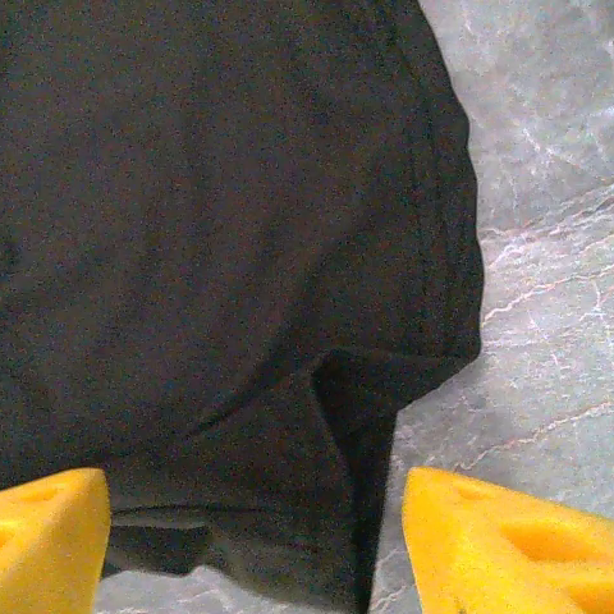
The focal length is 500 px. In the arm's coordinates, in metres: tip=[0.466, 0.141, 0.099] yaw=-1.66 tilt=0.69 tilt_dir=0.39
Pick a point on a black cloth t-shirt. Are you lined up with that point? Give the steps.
Black cloth t-shirt: at (173, 229)
Spot straight below the gripper: (322, 451)
Gap right in the picture ≈ -0.059 m
Gap up in the picture ≈ 0.076 m
Picture right, in the arm's axes = (cos(yaw), sin(yaw)) = (cos(-1.66), sin(-1.66)) = (-0.089, -0.996)
Picture up, in the arm's axes = (-sin(yaw), cos(yaw)) = (0.996, -0.089)
Move = gap right × picture right + gap up × picture up = -0.059 × (-0.089, -0.996) + 0.076 × (0.996, -0.089) = (0.081, 0.052) m
New position = tip + move = (0.466, 0.141) + (0.081, 0.052) = (0.547, 0.193) m
Length of the move = √(0.081² + 0.052²) = 0.096 m
Lined up (within 0.02 m)? 0.096 ≥ 0.02, so no
